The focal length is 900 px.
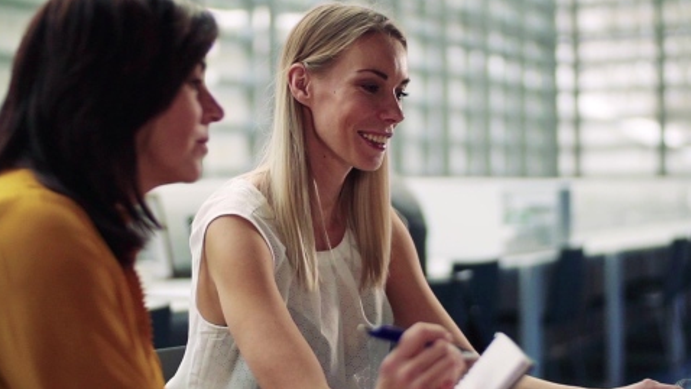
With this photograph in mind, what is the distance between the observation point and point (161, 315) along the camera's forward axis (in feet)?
8.35

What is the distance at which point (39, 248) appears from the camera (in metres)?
0.69

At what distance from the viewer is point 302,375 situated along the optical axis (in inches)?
45.8

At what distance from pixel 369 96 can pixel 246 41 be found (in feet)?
30.5

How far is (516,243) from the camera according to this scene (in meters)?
5.94

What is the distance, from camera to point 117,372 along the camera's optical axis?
2.35ft

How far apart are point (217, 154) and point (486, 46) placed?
7.48 m

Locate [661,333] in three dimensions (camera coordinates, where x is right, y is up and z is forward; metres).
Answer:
(2.29, -1.01, 6.51)

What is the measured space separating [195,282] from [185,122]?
53 centimetres

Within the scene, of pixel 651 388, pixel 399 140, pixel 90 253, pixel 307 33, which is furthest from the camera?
pixel 399 140

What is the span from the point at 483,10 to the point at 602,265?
10485mm

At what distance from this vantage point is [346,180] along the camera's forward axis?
5.09 ft

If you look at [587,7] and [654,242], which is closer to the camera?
[654,242]

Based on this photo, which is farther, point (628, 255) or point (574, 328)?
point (628, 255)

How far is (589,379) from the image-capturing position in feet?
17.7

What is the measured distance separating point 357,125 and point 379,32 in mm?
160

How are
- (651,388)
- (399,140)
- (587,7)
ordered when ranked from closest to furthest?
(651,388) → (399,140) → (587,7)

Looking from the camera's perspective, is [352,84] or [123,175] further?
[352,84]

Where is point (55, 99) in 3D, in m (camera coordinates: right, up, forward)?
(-0.24, 0.08, 0.76)

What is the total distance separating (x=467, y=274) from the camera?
4.40 meters

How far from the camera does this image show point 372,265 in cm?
148

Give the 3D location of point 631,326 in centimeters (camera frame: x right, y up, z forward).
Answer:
(218, -100, 685)

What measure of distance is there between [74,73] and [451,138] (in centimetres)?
1484
